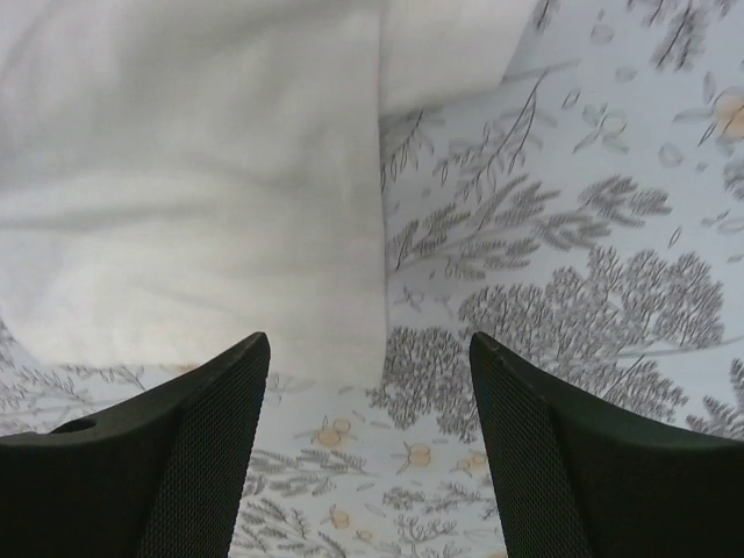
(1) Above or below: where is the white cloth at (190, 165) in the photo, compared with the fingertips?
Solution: Above.
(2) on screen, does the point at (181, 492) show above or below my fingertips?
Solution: Below.
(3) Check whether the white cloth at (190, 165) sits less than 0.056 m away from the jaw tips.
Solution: Nope.
